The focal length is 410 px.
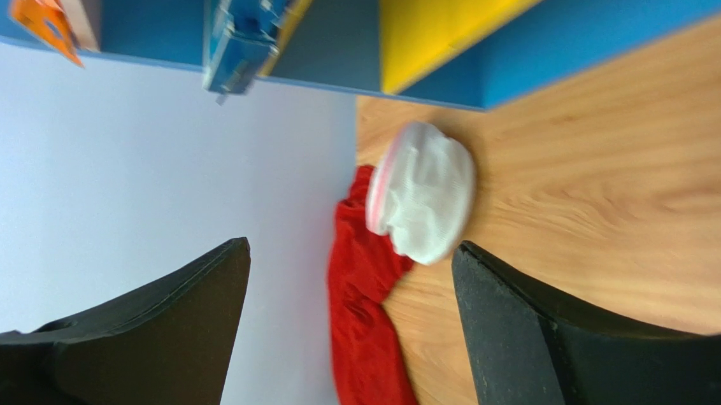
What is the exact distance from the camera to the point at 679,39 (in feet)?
1.003

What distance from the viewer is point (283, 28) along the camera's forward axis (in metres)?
0.252

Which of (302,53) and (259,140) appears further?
(259,140)

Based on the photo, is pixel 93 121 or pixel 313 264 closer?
pixel 93 121

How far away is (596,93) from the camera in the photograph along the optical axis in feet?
1.192

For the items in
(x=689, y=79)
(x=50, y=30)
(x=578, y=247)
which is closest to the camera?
(x=50, y=30)

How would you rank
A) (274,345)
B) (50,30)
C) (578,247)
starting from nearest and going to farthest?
(50,30) < (578,247) < (274,345)

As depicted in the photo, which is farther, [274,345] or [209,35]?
[274,345]

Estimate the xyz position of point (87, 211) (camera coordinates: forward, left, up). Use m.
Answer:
(0.662, 0.452, -0.014)

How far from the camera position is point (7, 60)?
2.052 ft

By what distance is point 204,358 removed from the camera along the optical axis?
10.8cm

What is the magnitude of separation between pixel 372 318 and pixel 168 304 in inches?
24.87

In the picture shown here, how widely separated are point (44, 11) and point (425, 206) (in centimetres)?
37.4

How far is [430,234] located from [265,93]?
482 millimetres

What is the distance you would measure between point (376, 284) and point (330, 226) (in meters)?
0.233

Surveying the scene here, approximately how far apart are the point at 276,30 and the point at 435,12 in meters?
0.154

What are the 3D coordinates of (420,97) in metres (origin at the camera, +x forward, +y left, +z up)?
(0.438, -0.063, 0.112)

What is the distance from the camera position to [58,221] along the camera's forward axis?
2.112ft

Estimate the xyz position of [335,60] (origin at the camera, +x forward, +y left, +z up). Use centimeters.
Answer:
(39.9, 2.4, 13.8)

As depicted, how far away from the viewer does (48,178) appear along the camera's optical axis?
0.641 meters

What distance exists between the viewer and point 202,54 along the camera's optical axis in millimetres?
344

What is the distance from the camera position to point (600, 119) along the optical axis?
0.359m

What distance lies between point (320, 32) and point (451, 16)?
0.133 m
